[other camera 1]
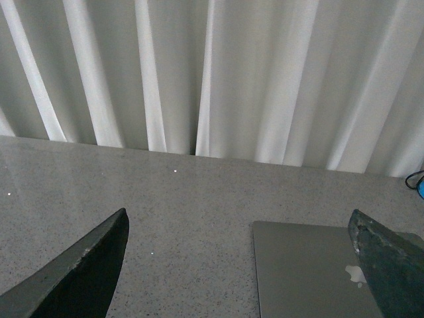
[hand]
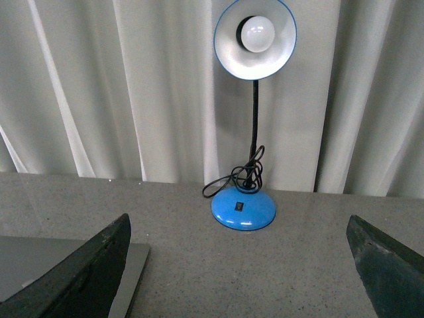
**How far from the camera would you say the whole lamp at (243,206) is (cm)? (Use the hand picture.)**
54.0

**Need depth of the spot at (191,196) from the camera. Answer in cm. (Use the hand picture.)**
61.4

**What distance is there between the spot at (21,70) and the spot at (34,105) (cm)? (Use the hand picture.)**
8.0

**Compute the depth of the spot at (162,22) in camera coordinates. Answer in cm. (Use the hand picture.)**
50.0

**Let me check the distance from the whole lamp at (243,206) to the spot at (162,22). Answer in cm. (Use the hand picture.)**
39.4

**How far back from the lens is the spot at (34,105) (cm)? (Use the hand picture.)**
62.5

